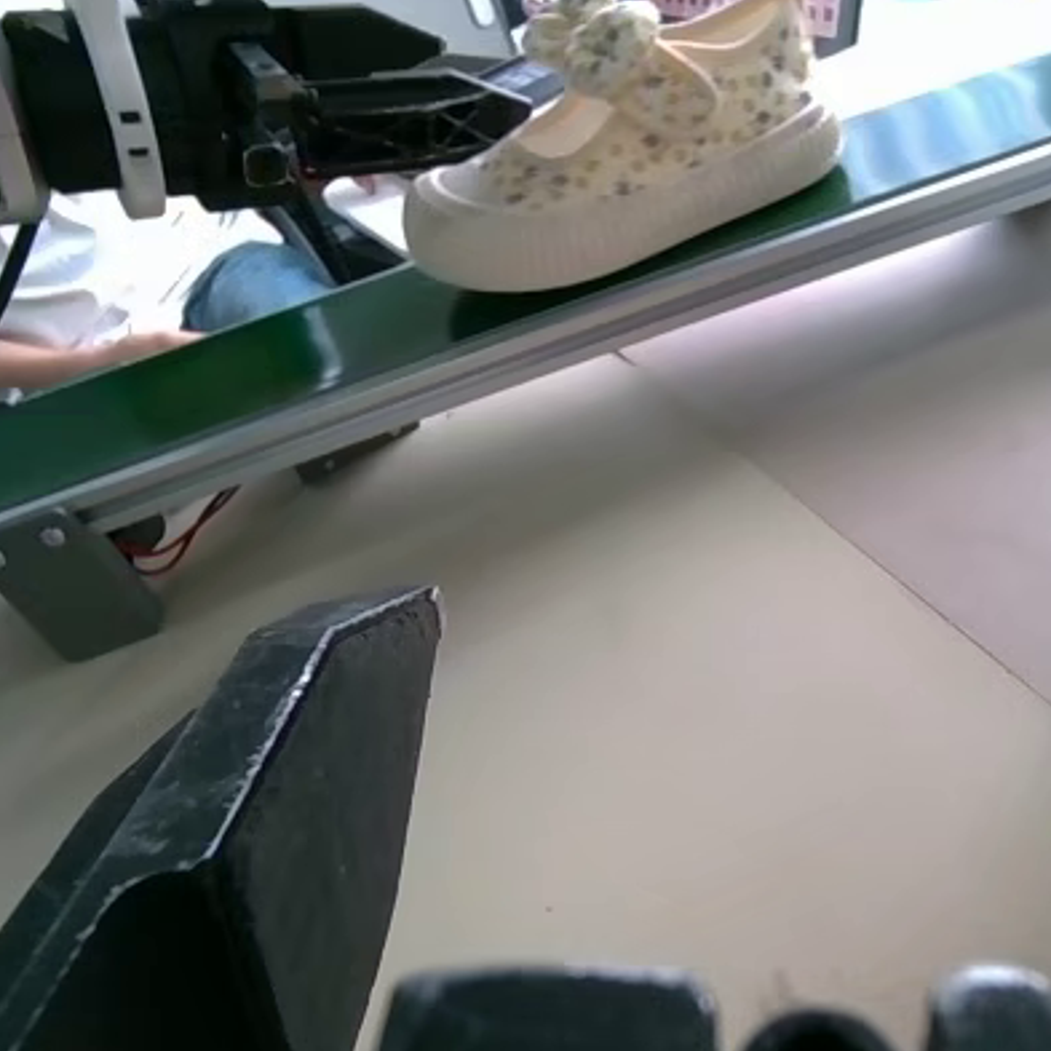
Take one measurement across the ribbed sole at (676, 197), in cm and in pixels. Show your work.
True span ≈ 15.2 cm
Endpoints: (410, 246), (829, 170)
Apparent span = √((829 - 410)² + (246 - 170)²) = 426 px
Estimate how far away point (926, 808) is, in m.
0.26
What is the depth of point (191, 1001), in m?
0.06
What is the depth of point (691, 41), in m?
0.35
